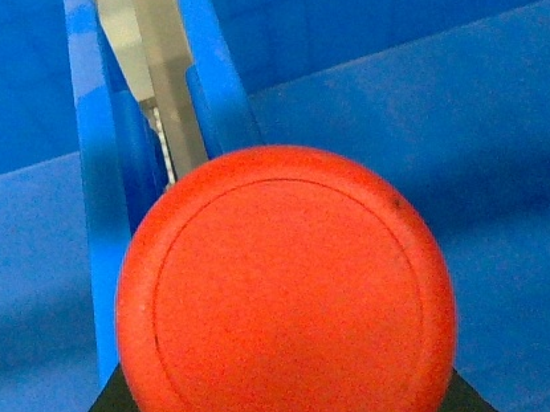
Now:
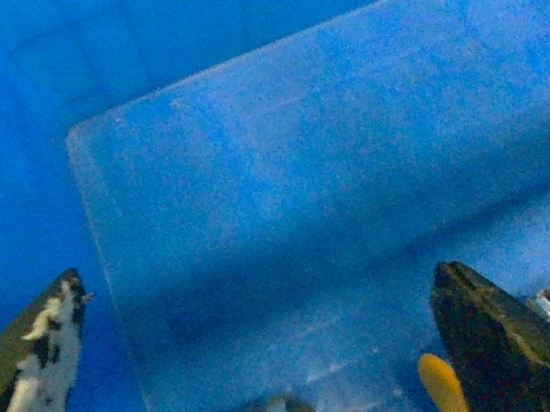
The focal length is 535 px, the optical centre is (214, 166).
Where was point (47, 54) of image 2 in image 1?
[244, 28]
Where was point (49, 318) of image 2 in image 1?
on the gripper
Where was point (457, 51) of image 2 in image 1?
out of view
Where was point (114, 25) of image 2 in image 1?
[296, 10]
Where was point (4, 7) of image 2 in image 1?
out of view
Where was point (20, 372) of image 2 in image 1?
on the gripper
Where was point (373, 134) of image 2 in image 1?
[499, 113]
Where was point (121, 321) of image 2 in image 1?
hidden
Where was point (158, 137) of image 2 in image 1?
[314, 107]
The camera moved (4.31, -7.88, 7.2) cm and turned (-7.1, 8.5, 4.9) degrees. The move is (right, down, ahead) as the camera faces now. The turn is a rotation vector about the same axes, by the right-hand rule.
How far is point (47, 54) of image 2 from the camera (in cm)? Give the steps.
Same point in image 1: (244, 28)
Lens distortion: small
Without the rotation = (244, 28) rotated by (7.1, -8.5, -4.9) degrees = (149, -45)
Disparity in x = 149 - 47 = 102 px
Pixels from centre = 149 - 214 = -65 px
Depth = (focal length × move right - pixels from centre × move ahead) / disparity = (535 × 4.31 - (-65) × 7.2) / 102 = (2305.85 - (-468)) / 102 = 2773.85 / 102 = 27.2 cm
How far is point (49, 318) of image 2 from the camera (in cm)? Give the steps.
Same point in image 1: it moves with the camera, so can't triangulate
Depth by eye ≈ 8.2 cm
